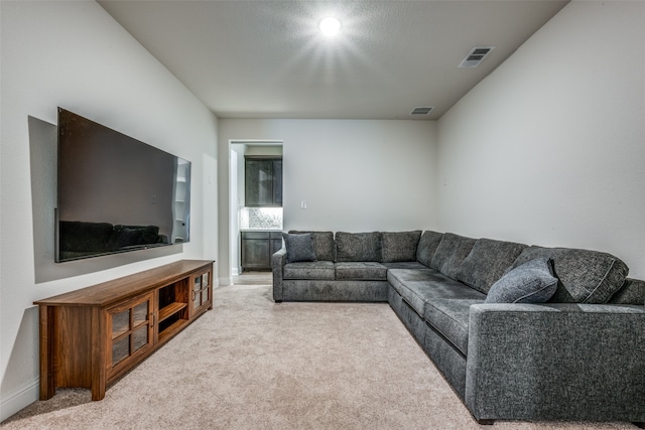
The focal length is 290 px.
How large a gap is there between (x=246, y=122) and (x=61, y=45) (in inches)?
116

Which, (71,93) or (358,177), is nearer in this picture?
(71,93)

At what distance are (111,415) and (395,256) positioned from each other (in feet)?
11.7

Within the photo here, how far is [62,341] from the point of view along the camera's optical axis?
1771 millimetres

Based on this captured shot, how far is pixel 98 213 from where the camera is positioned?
2076 mm

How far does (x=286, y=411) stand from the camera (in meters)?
1.68

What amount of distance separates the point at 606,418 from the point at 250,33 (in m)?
3.52

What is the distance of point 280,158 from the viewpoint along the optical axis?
573cm

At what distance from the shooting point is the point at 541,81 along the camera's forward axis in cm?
247

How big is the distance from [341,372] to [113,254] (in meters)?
1.96

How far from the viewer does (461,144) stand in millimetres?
3986

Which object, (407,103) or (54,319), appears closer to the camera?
(54,319)

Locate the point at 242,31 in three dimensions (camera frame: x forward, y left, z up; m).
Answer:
(2.48, 0.68, 1.56)

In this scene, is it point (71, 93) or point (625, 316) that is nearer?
point (625, 316)

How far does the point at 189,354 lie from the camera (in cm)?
236

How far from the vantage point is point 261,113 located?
14.8 ft

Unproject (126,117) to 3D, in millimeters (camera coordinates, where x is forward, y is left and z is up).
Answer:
(2535, 1709, 853)

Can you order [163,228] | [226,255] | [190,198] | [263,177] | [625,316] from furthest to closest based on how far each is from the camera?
[263,177] → [226,255] → [190,198] → [163,228] → [625,316]

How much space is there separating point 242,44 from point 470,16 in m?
1.93

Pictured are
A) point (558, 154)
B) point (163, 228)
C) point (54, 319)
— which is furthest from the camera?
point (163, 228)

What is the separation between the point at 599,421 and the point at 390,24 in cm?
295

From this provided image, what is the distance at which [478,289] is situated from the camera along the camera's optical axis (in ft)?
8.77

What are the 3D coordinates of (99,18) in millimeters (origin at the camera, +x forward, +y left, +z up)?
(2232, 1714, 1509)
